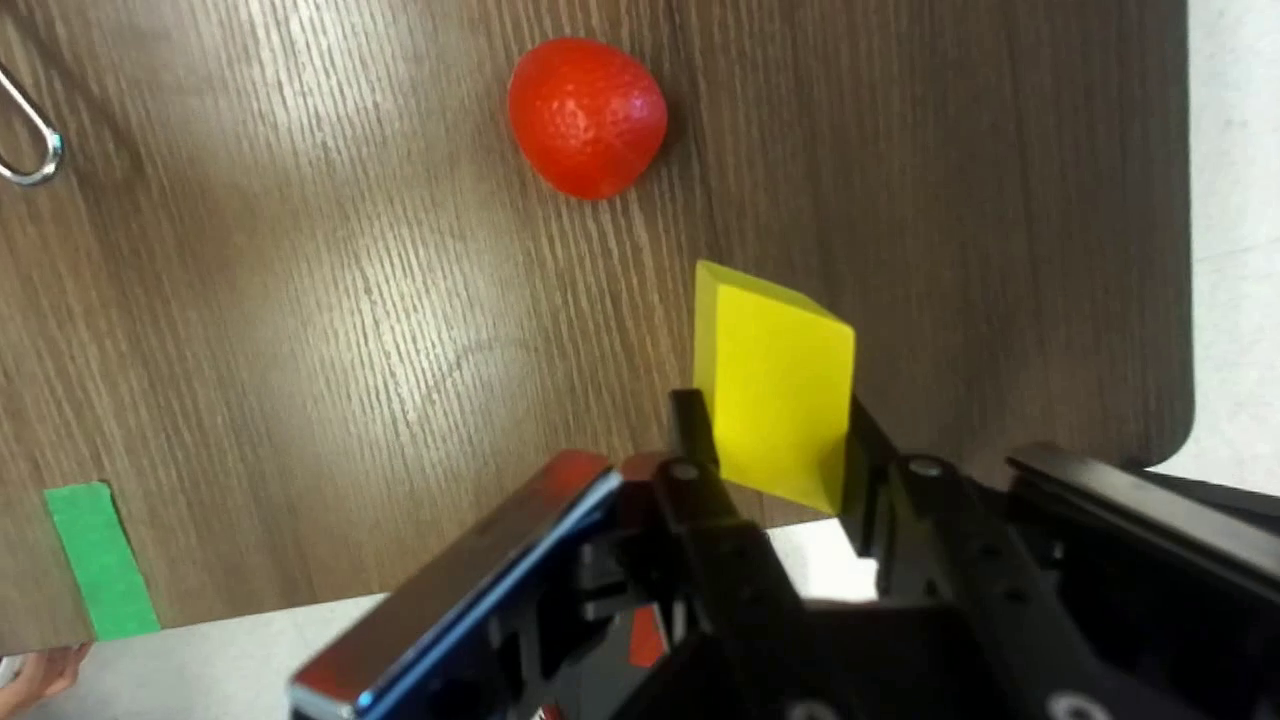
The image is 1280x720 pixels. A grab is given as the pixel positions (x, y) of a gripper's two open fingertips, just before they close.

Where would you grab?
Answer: [[513, 194], [674, 47]]

